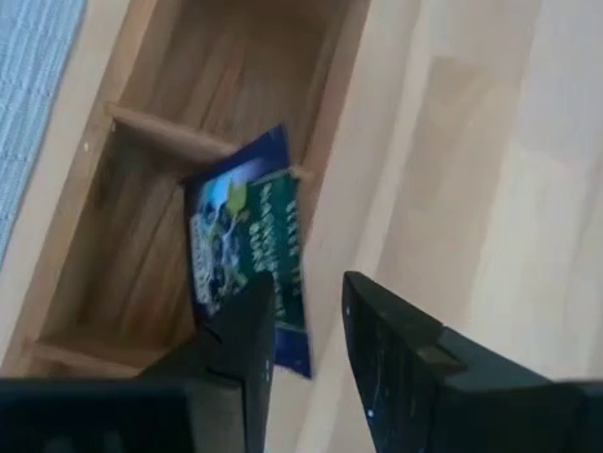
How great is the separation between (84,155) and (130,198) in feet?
0.137

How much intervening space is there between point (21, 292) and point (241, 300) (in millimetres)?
124

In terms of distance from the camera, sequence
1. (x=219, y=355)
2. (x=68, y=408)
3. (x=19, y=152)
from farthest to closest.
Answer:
(x=19, y=152)
(x=219, y=355)
(x=68, y=408)

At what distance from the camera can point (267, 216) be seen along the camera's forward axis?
0.116m

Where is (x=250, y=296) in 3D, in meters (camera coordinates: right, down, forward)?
(-0.011, 0.015, 0.087)

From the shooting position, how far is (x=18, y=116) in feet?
0.537

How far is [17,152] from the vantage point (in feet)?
0.532

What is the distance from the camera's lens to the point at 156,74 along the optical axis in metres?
0.172

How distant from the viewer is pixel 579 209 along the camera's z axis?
224mm

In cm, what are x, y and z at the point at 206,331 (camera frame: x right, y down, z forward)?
(-1.6, 1.8, 7.0)

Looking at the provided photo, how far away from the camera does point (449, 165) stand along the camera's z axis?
20.8 cm

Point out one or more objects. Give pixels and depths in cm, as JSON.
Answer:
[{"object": "sachet", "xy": [250, 257], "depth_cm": 12.1}]

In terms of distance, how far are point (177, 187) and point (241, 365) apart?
123mm

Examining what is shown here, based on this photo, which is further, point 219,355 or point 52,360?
point 52,360

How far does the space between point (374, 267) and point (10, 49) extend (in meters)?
0.185

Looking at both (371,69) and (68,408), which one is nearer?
(68,408)

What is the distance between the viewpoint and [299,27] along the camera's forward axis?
19.5 centimetres

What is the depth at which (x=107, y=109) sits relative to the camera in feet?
0.418
